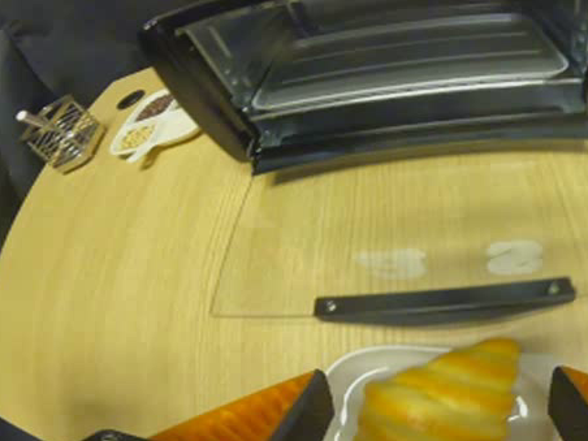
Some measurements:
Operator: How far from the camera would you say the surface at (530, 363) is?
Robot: 17.4 centimetres
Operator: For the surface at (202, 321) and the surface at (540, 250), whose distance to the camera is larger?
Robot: The surface at (202, 321)
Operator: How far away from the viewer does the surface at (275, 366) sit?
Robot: 26.3 centimetres
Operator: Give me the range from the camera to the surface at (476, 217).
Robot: 26.2 centimetres
